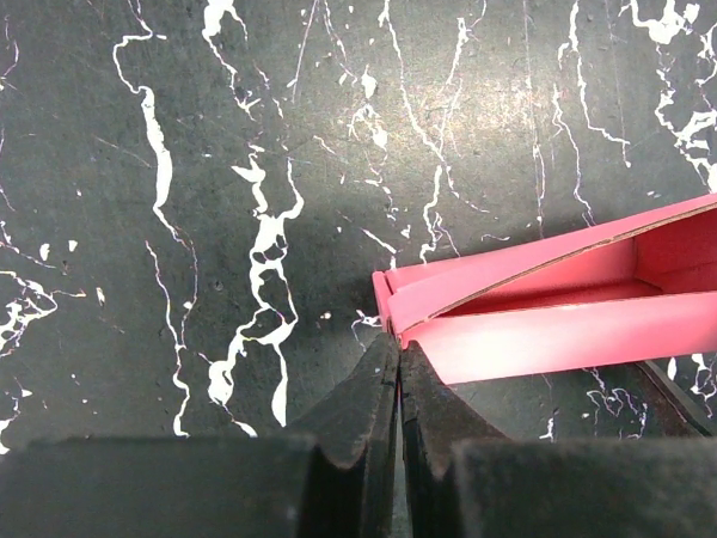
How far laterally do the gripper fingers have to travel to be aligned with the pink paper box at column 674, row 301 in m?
Right: 0.086 meters.
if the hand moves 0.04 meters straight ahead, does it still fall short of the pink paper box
No.
